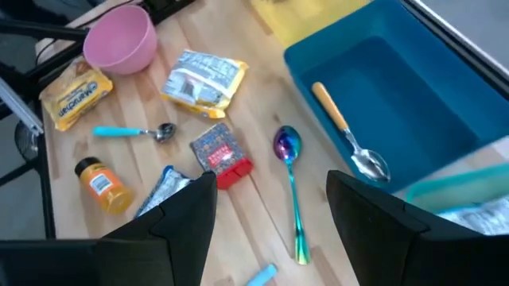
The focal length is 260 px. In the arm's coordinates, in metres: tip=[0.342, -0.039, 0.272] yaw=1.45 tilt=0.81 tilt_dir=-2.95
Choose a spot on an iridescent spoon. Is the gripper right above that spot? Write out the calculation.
Iridescent spoon: at (287, 144)
Spot straight below the gripper: (322, 231)
Error right in the image ≈ -0.038 m
Error up in the image ≈ 0.124 m
Image right, in the arm's axes = (cos(yaw), sin(yaw)) = (cos(1.45), sin(1.45)) = (0.121, 0.993)
Image up, in the arm's axes = (-sin(yaw), cos(yaw)) = (-0.993, 0.121)
Move = error right · image right + error up · image up = -0.038 · (0.121, 0.993) + 0.124 · (-0.993, 0.121) = (-0.128, -0.023) m
Target = tip + move = (0.342, -0.039) + (-0.128, -0.023) = (0.214, -0.062) m
Length of the move = √((-0.128)² + (-0.023)²) = 0.130 m
Lined up (within 0.02 m)? 0.130 ≥ 0.02, so no
